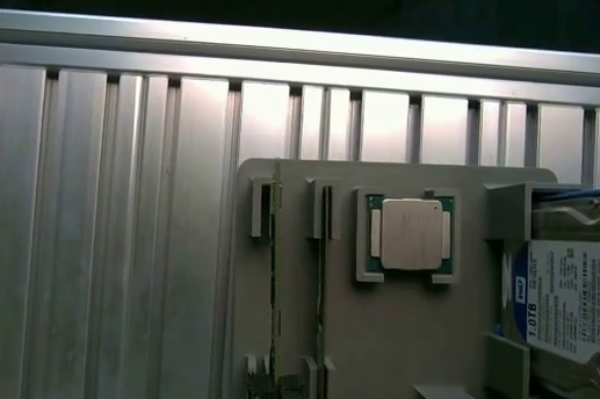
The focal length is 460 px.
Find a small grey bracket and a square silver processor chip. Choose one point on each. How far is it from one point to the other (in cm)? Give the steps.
Small grey bracket: at (322, 187), depth ~ 26.4 cm
Square silver processor chip: at (410, 222), depth ~ 27.3 cm
Gap in the image plane ~ 5.8 cm
Depth gap = 27.3 - 26.4 = 0.9 cm
Total distance = sqrt(gap in the image plane**2 + depth gap**2) = sqrt(5.8**2 + 0.9**2) = 5.9 cm
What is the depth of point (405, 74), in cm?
30.1
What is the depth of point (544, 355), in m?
0.240
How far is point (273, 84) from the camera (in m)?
0.300
